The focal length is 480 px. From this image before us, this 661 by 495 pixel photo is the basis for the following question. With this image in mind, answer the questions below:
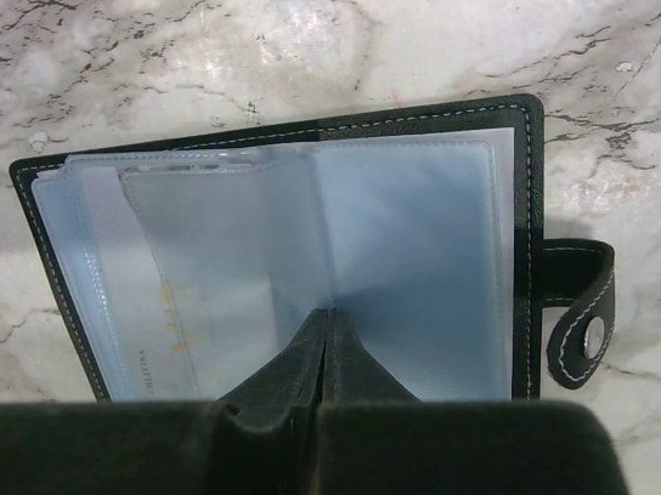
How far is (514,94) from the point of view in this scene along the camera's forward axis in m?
0.122

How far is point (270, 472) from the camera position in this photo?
0.159ft

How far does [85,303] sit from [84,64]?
76mm

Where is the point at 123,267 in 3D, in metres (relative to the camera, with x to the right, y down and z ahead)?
(-0.066, 0.006, 0.154)

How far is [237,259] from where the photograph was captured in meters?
0.147

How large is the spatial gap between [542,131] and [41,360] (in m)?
0.195

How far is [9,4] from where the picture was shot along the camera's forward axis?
5.51 inches

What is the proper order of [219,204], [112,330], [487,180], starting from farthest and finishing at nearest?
[112,330] → [219,204] → [487,180]

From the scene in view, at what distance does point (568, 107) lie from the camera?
120 mm

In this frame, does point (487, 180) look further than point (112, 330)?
No

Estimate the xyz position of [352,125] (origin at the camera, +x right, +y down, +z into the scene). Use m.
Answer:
(0.006, -0.033, 0.130)

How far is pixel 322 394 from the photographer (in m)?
0.086

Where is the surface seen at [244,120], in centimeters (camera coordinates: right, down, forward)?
(-2.4, -3.6, 13.8)

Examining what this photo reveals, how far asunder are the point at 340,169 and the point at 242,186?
0.030 m

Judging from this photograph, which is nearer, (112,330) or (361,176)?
(361,176)

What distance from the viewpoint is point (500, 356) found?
139 millimetres

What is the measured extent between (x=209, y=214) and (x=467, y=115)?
0.078m

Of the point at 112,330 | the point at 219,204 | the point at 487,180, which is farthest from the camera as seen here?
the point at 112,330

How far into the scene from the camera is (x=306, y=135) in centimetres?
13.3

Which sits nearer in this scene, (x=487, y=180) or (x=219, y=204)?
(x=487, y=180)

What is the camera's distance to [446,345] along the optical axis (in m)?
0.140
